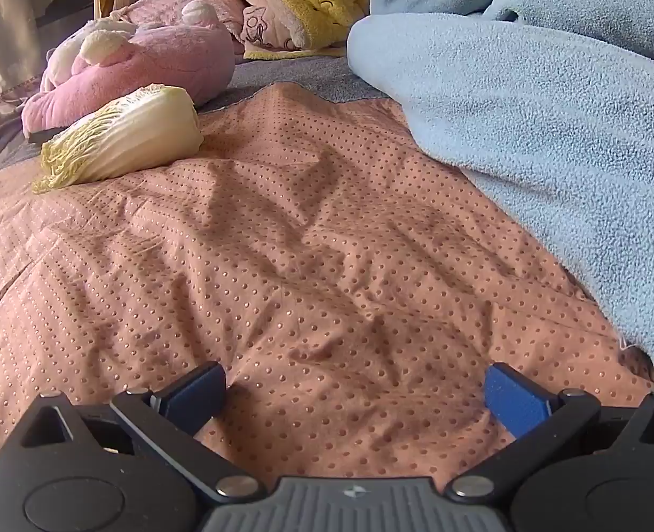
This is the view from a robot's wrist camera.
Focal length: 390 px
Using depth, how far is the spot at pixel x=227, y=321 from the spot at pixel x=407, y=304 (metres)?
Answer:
roughly 0.071m
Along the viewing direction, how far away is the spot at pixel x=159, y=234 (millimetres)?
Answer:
Looks like 202mm.
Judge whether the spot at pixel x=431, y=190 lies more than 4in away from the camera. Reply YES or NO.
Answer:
YES
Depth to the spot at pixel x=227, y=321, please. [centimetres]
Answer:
Roughly 15.2cm from the viewpoint.
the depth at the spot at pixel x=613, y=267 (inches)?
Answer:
Maybe 4.7in.
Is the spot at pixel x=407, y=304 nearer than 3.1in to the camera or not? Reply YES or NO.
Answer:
NO
